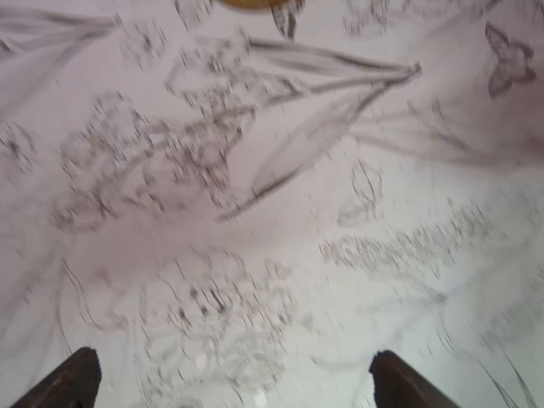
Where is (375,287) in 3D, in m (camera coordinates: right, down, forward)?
(0.093, 0.073, 0.275)

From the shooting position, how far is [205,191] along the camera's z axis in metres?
0.277

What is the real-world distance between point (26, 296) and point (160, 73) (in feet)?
0.813

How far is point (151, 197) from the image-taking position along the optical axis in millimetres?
268

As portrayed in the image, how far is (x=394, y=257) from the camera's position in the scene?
0.935 ft

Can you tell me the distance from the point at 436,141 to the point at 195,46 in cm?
28.0

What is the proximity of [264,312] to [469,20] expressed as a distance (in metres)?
0.396

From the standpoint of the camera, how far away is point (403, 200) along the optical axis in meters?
0.300

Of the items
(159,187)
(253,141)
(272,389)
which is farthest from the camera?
(253,141)

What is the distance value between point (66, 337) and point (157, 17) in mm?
334

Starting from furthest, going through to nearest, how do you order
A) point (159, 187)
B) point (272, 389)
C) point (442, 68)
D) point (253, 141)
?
point (442, 68) → point (253, 141) → point (159, 187) → point (272, 389)

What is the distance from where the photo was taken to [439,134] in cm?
32.5

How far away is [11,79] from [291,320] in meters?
0.380

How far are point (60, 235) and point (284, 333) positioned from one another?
22.8 centimetres

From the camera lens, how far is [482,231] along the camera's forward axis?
0.303m

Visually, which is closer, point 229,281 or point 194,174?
point 229,281

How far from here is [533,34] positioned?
373 millimetres

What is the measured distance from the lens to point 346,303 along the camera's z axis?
0.268m

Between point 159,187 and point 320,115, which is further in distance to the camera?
point 320,115

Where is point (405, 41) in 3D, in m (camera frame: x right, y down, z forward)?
(0.151, -0.176, 0.350)

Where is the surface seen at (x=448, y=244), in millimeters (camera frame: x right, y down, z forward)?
(166, 37, 295)

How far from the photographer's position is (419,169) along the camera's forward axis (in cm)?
31.1

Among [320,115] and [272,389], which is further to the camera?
[320,115]
